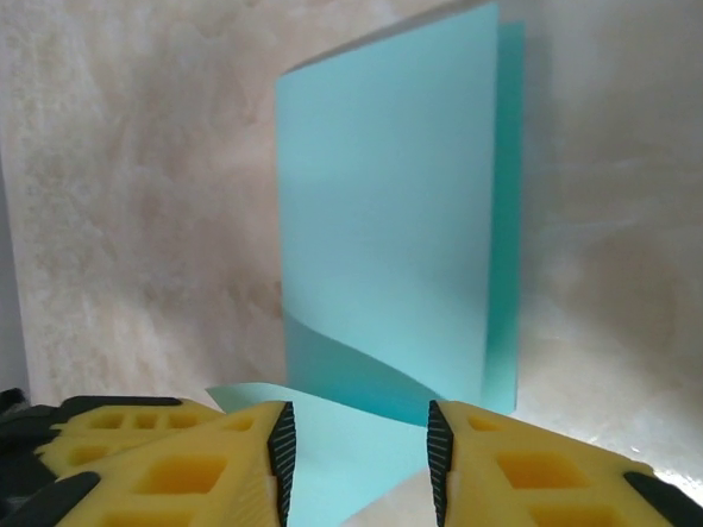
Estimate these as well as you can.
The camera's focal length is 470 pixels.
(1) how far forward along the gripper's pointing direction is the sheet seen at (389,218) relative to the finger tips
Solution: 0.07 m
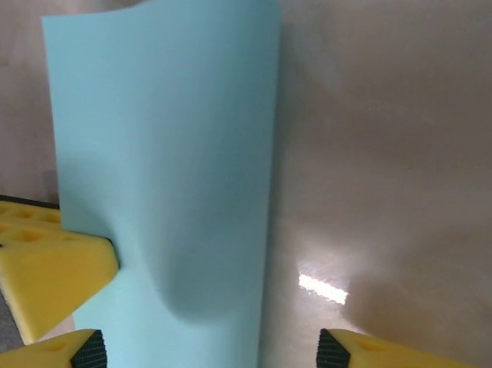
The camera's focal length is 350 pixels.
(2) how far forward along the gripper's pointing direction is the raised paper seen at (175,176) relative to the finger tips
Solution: 0.03 m
